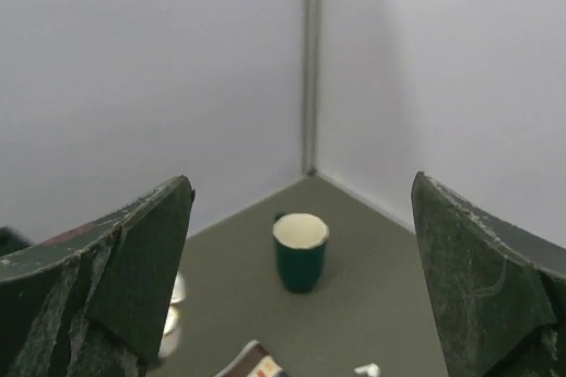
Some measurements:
how long is the dark green ceramic mug actually, not in the image
Answer: Approximately 12.8 centimetres.
I'm curious how wide the dark green ceramic mug is.
Answer: Approximately 7.7 centimetres.
Need depth of the dark green ceramic mug from the camera.
Answer: Approximately 70.6 centimetres.
